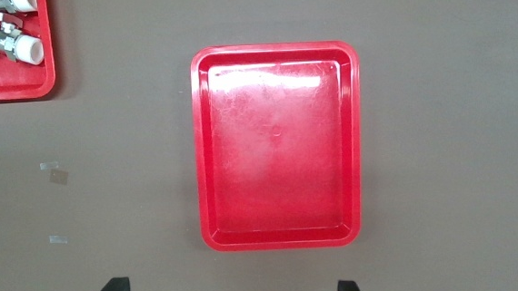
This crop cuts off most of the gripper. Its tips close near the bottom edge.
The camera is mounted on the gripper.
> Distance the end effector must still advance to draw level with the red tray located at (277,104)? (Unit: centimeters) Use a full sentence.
Along where the gripper points, the separation between its tips and the red tray located at (277,104) is 43.2 centimeters.
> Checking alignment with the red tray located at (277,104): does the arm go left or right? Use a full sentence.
Measured against the claw, the red tray located at (277,104) lies right.
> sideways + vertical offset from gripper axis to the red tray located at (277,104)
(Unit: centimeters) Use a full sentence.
The in-plane displacement from the gripper axis to the red tray located at (277,104) amounts to 4.3 centimeters right and 10.2 centimeters up.
